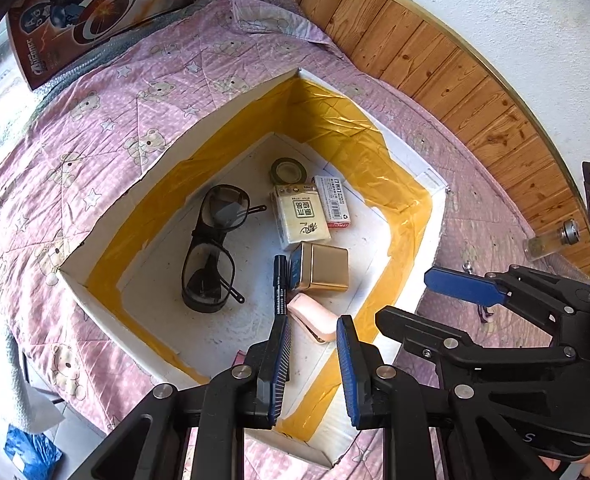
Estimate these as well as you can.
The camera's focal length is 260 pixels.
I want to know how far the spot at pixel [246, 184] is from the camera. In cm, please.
I'd say 31.4cm.

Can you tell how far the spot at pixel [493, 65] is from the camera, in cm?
Maybe 34.7cm.

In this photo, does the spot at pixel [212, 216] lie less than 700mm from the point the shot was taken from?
Yep.

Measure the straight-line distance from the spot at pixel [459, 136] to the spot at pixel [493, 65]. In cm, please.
The distance is about 22.2cm.

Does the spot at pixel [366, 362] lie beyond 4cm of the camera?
Yep.

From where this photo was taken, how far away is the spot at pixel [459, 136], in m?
Its depth is about 0.532m.

